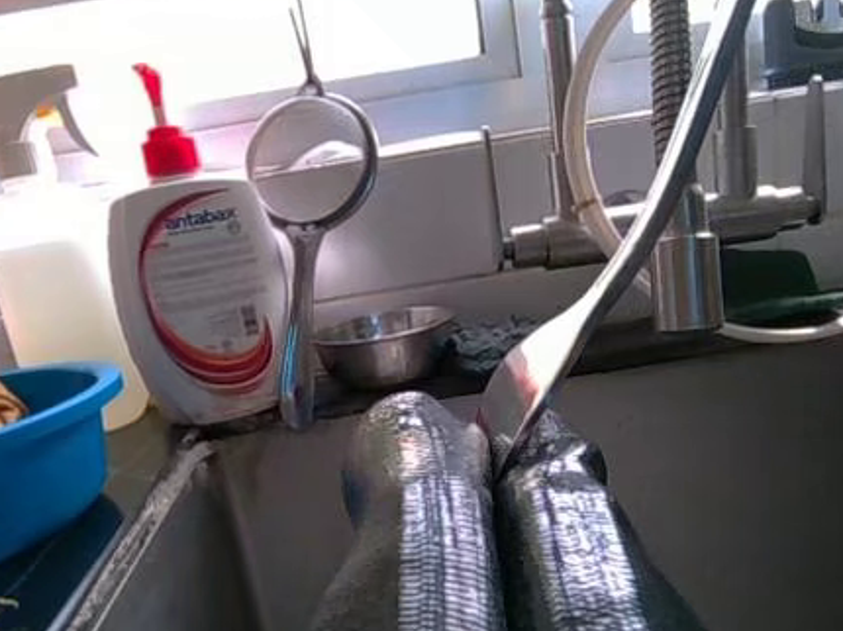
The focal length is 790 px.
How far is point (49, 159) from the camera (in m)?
0.43
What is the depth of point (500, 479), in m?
0.08
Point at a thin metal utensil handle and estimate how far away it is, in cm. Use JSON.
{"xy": [306, 236], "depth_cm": 44.6}
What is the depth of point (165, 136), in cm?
41.7
